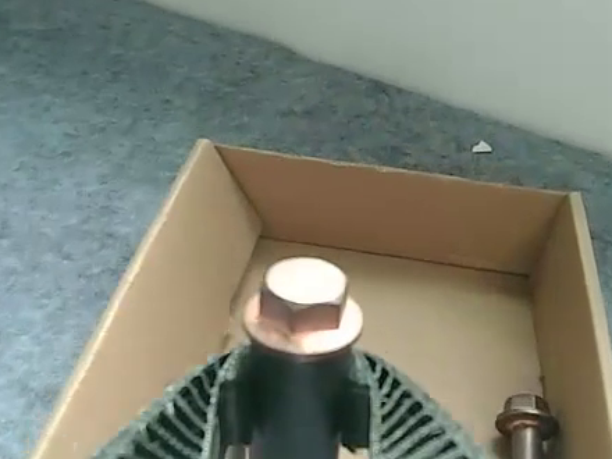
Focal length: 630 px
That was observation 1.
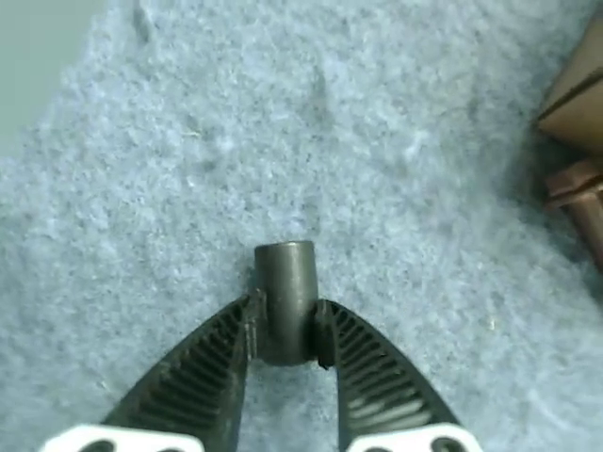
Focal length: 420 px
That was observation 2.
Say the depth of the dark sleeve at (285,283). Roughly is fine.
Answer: 12 centimeters.
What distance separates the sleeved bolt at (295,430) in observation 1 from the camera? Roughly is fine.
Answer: 11 centimeters.
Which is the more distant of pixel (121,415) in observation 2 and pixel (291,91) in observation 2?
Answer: I'd go with pixel (291,91) in observation 2.
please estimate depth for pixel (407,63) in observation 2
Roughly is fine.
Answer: It's roughly 14 centimeters from the lens.
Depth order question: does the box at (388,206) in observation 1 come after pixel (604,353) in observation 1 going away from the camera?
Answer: Yes.
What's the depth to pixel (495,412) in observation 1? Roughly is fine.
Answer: 23 centimeters.
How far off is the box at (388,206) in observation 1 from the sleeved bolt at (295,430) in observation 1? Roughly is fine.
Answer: Close to 16 centimeters.
